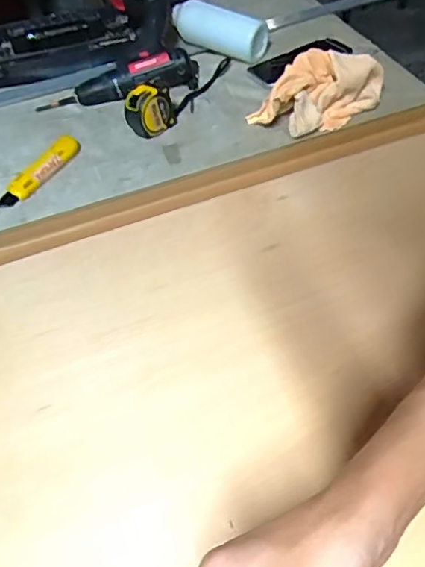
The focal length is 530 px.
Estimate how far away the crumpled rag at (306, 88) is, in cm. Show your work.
Endpoints: (246, 121), (382, 68)
Physical size ~ 20.7 cm
Size in pixels = sqrt((382 - 246)**2 + (121 - 68)**2) = 146 px
Depth = focal length * physical size / size in pixels = 530 * 20.7 / 146 = 75.1 cm
